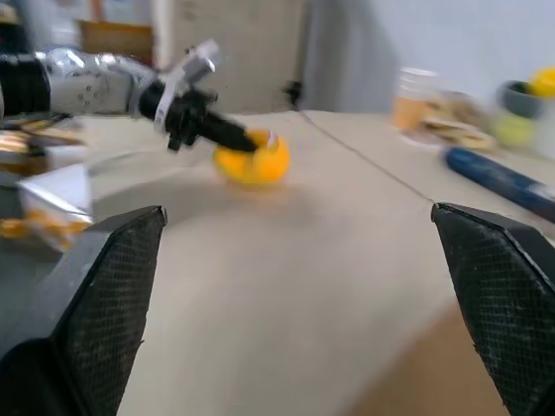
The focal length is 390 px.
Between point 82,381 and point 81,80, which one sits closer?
point 82,381

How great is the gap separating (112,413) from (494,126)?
2.887 feet

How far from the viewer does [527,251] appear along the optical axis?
6.9cm

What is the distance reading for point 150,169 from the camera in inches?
18.58

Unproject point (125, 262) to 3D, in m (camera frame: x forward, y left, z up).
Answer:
(0.076, 0.030, -0.011)

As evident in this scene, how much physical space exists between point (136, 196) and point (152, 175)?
5.4 centimetres

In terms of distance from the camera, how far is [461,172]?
599mm

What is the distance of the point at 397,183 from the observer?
1.770 ft

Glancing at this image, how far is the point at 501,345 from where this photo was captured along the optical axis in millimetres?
73

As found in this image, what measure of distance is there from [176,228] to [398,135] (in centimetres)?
53.7

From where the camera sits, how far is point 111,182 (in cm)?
43.2

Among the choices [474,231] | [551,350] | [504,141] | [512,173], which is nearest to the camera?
[551,350]

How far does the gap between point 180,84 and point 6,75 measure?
0.156 metres

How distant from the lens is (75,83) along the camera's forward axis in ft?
1.246

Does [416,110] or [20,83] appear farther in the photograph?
[416,110]

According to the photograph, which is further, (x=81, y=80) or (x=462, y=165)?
(x=462, y=165)

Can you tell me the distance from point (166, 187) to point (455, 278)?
1.265 ft

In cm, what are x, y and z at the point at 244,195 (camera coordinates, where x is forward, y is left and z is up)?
(44.3, 3.8, 1.4)

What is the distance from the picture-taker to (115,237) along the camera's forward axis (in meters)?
0.074

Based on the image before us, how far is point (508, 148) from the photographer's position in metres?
0.761

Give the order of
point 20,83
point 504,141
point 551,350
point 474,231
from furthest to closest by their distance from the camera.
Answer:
point 504,141 → point 20,83 → point 474,231 → point 551,350

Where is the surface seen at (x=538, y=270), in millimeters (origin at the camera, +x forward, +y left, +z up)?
(64, -44, -11)
